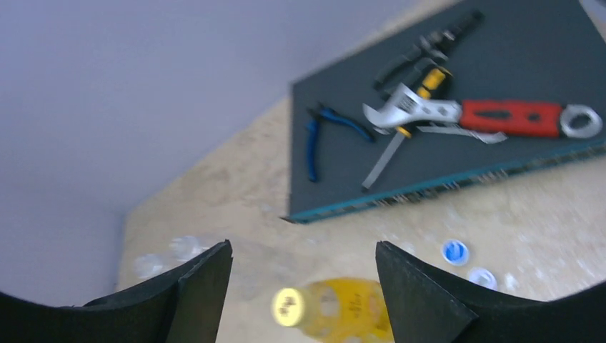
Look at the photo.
Q: hmm, the yellow cap... left of my hand or right?
A: left
Q: Is the target, the orange-yellow juice bottle, left or right of where the fingers are?
A: right
Q: From the fingertips, how far forward (along the gripper axis) is the yellow cap (mm)?
A: about 30 millimeters
Q: How far is the orange-yellow juice bottle from me, looking through this camera (mm)?
A: about 267 millimeters
